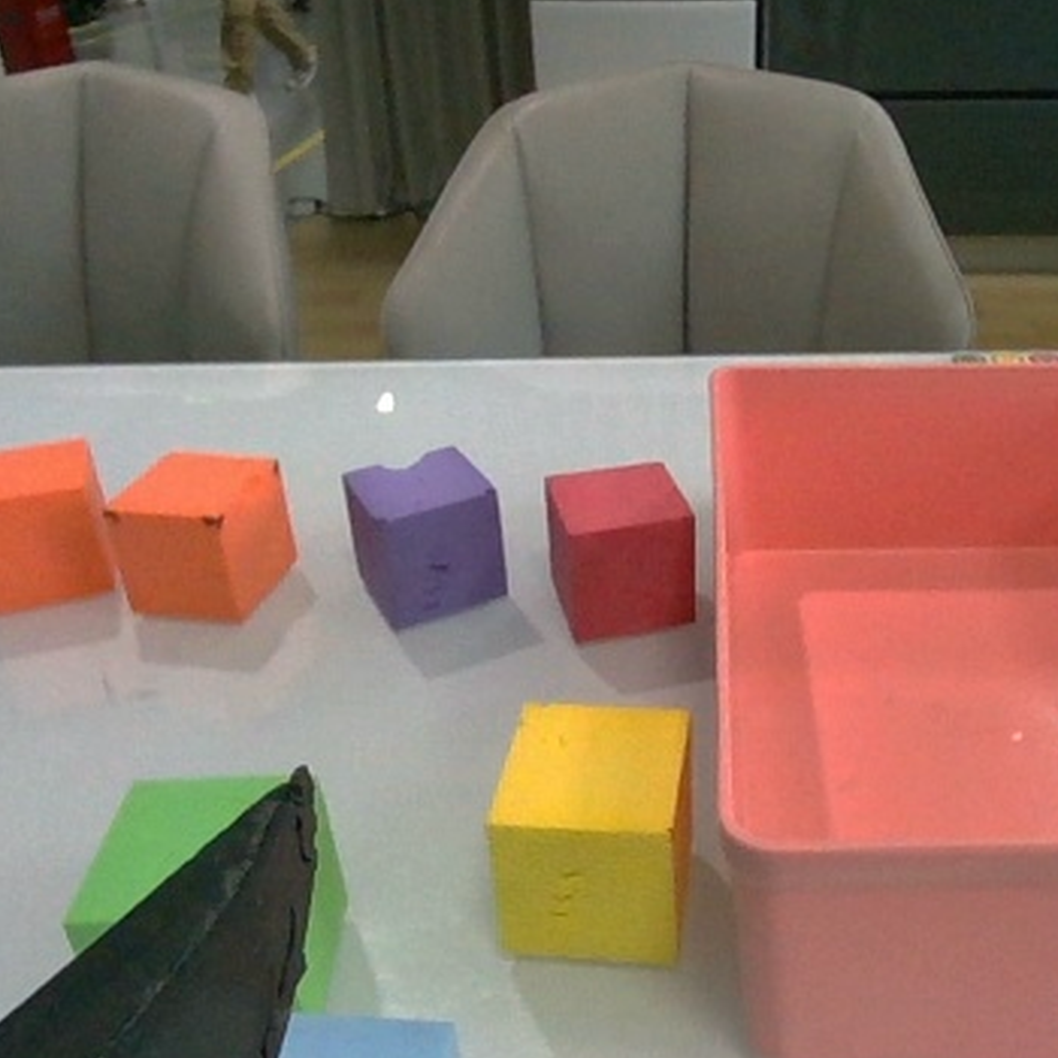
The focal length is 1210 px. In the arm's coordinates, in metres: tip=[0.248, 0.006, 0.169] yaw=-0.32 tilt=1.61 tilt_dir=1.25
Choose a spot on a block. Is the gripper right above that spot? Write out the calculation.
Block: pixel (593, 787)
Where the gripper would land: below the image
Offset right in the image ≈ -0.038 m
Offset up in the image ≈ 0.231 m
Image right, in the arm's axes = (cos(yaw), sin(yaw)) = (cos(-0.32), sin(-0.32)) = (0.949, -0.315)
Image up, in the arm's axes = (-sin(yaw), cos(yaw)) = (0.315, 0.949)
Move = offset right × image right + offset up × image up = -0.038 × (0.949, -0.315) + 0.231 × (0.315, 0.949) = (0.037, 0.231) m
New position = tip + move = (0.248, 0.006) + (0.037, 0.231) = (0.285, 0.237) m
Distance to move = √(0.037² + 0.231²) = 0.234 m
Lined up (within 0.02 m)? 0.234 ≥ 0.02, so no
